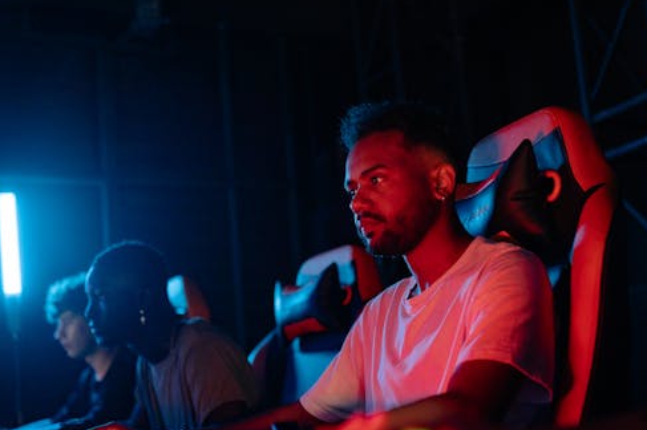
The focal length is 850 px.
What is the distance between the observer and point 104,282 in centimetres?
255

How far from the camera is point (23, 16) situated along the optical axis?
6.27 m

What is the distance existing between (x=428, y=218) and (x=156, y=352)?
117cm

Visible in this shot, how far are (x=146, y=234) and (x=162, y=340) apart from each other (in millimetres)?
3924

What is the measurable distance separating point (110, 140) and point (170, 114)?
56cm

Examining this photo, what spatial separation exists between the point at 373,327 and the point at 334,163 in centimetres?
459

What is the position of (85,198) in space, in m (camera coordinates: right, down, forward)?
(-1.76, -0.12, 6.32)

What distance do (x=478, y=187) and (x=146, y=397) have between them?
145 cm

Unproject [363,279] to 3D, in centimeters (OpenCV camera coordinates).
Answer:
(12, 19, 250)

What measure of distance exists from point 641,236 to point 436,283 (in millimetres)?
3717

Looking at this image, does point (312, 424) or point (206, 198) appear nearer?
point (312, 424)

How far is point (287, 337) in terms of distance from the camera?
2.87 metres

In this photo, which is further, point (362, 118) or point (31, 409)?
point (31, 409)

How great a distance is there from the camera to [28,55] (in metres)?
6.31

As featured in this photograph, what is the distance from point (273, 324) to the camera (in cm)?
682

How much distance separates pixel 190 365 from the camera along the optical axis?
8.11ft

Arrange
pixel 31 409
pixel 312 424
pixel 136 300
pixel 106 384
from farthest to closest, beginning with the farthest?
1. pixel 31 409
2. pixel 106 384
3. pixel 136 300
4. pixel 312 424

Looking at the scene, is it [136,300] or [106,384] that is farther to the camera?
[106,384]

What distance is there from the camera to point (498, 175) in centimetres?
161

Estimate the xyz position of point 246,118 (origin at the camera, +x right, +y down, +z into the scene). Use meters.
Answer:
(-0.64, -0.80, 7.13)

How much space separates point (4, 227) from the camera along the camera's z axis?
229 inches

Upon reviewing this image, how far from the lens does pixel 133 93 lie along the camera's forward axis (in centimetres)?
670

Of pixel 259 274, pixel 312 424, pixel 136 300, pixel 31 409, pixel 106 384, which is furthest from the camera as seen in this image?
pixel 259 274
